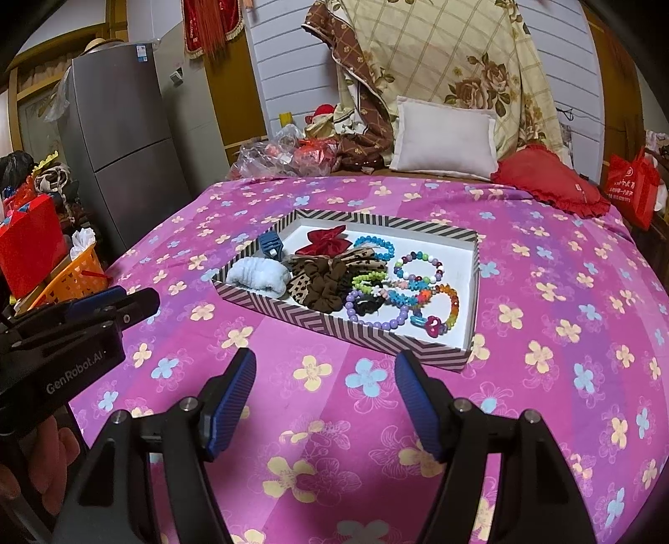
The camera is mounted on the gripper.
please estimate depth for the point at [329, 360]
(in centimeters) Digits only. 25.4
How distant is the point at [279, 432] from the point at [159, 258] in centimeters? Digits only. 52.7
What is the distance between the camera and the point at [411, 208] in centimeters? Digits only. 46.9
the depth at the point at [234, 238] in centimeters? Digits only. 52.4
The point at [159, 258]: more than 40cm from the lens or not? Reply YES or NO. YES
